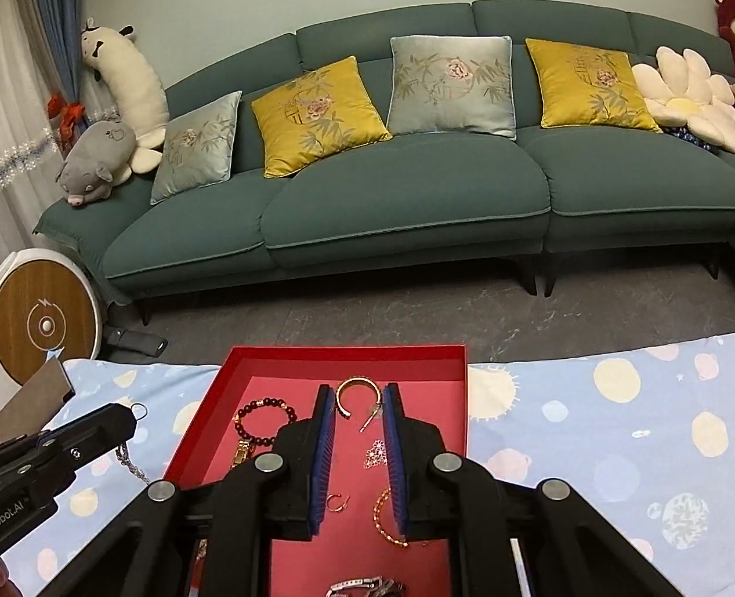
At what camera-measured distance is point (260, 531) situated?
0.057 metres

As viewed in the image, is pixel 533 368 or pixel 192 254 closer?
pixel 533 368

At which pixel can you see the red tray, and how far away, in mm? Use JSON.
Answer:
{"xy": [459, 357], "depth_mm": 306}

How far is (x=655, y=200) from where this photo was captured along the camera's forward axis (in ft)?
2.044

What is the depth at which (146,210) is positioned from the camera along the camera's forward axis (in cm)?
122.0

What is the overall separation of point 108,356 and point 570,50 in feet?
6.756

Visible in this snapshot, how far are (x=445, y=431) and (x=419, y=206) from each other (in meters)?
0.576

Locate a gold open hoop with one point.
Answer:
(357, 393)

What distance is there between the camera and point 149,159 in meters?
1.221

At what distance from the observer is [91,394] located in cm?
40.2

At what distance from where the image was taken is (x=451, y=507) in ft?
0.223

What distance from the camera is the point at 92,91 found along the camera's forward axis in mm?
1265

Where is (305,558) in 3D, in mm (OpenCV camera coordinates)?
(-46, 199, 218)

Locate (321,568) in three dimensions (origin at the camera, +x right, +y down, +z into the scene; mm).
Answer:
(-33, 202, 210)

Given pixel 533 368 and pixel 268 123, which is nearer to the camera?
pixel 533 368

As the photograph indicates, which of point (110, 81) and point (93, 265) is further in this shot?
point (110, 81)

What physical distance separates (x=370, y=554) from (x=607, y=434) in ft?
0.706

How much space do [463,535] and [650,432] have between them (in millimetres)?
290

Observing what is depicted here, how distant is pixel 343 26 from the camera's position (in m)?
1.096
